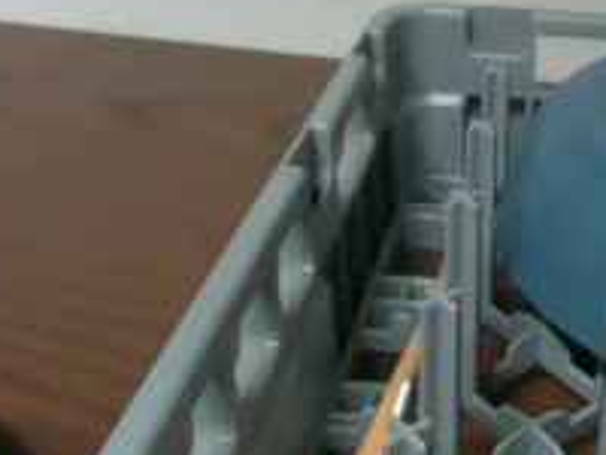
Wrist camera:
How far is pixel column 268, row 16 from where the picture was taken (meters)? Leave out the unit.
0.667

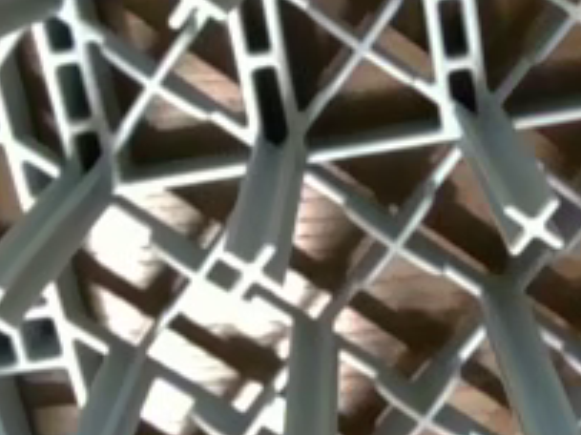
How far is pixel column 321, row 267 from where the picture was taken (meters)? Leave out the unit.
0.271

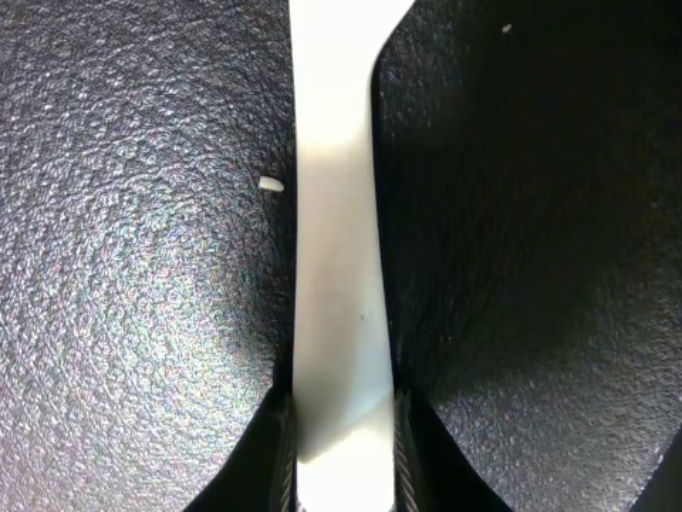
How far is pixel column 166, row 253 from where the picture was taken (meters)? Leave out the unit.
0.088

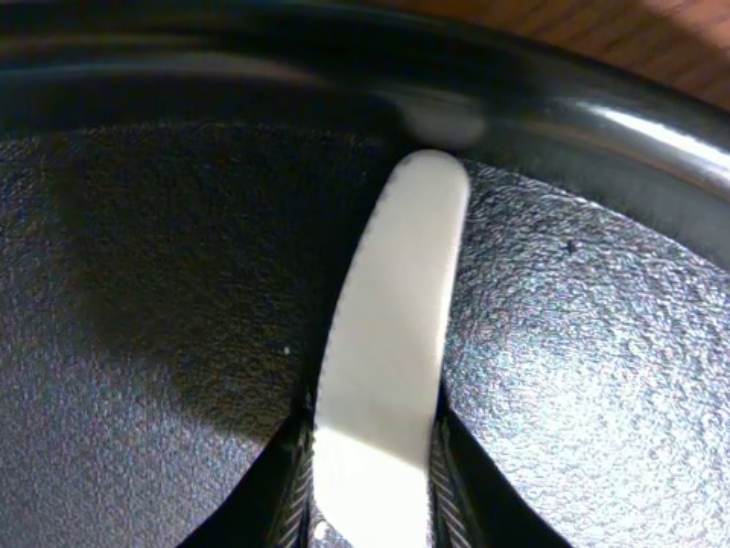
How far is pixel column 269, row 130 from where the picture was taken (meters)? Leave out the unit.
0.078

